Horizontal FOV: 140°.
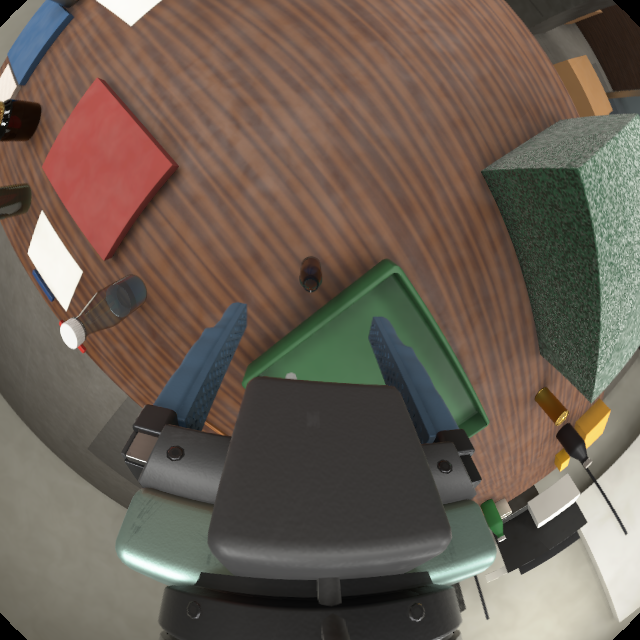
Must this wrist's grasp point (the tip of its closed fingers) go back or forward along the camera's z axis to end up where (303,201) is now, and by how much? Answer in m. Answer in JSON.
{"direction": "forward", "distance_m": 0.142}

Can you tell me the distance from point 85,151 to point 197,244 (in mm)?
265

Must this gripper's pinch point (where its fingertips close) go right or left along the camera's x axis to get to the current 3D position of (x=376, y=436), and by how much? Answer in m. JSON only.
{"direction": "right", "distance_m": 0.016}

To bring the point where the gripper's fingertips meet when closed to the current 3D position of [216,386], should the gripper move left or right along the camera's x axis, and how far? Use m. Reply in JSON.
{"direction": "left", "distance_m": 0.038}

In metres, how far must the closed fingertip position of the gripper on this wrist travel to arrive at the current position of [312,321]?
0.183

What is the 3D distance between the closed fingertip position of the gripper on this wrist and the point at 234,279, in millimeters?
223

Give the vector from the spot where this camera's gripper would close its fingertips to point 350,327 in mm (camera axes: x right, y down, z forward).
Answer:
(52, 10, 216)

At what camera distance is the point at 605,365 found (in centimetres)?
23.5

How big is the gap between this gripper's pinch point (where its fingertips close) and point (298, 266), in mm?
195

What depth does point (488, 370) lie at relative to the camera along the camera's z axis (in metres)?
0.443

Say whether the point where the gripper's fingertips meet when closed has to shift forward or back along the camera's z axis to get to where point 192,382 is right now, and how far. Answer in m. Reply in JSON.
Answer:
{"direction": "back", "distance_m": 0.081}

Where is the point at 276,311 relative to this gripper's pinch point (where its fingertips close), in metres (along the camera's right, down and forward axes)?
(-0.056, -0.013, 0.207)

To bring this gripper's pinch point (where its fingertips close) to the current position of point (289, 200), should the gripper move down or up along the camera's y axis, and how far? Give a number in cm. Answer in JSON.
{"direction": "up", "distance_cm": 15.4}

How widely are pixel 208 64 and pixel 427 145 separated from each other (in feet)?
1.070

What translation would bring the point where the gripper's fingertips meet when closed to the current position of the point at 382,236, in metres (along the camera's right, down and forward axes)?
(0.091, -0.113, 0.164)

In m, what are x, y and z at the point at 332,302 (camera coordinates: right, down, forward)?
(0.017, -0.024, 0.353)

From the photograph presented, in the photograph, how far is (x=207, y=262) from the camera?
339 millimetres

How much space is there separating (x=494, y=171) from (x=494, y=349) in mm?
320

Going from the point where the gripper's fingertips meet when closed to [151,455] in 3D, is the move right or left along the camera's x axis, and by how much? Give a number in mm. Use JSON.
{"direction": "left", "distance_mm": 33}

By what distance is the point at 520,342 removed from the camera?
0.419 m
